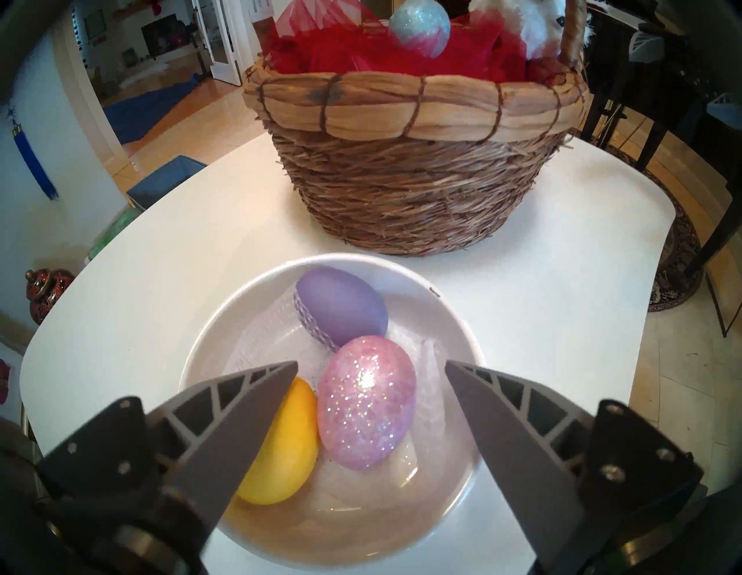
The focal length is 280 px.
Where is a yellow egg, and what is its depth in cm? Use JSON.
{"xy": [281, 445], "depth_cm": 10.3}
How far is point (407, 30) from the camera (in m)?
0.15
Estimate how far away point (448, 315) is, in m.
0.14
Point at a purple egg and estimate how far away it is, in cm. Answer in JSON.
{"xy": [341, 307], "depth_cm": 13.8}
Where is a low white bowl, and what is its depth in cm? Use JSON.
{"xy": [353, 517], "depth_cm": 11.1}
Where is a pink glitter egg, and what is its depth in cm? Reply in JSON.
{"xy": [368, 401], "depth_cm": 10.8}
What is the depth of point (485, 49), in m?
0.18
